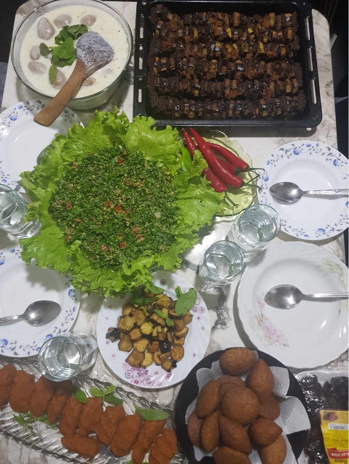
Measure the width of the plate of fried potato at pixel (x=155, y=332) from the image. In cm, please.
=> I'd say 20.9 centimetres.
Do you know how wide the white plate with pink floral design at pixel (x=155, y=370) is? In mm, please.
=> Around 206 millimetres across.
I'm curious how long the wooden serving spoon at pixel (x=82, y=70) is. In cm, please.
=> Approximately 20.5 centimetres.
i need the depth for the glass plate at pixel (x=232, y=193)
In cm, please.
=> 77.0 centimetres from the camera.
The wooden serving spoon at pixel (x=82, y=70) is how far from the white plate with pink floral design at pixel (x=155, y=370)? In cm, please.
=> I'd say 58.1 centimetres.
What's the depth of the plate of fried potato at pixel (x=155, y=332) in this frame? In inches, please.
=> It's about 27.3 inches away.
